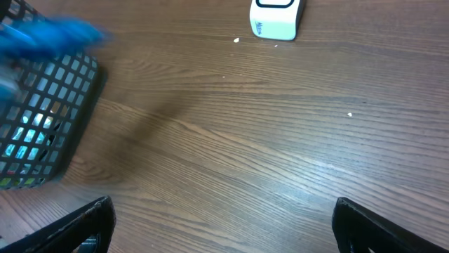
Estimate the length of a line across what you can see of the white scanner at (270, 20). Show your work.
Real span ≈ 9.1 cm
Edge pixels: (250, 20), (299, 20)
Apparent span = 299 − 250 = 49 px
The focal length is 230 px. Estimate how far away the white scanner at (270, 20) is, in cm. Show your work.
Distance from the camera = focal length × real span ÷ apparent span = 230 × 9.1 ÷ 49 = 42.7 cm
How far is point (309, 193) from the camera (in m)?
0.359
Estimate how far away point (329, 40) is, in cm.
41.9
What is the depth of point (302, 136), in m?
0.388
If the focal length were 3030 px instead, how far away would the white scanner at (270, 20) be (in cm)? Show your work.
Distance from the camera = focal length × real span ÷ apparent span = 3030 × 9.1 ÷ 49 = 562.7 cm
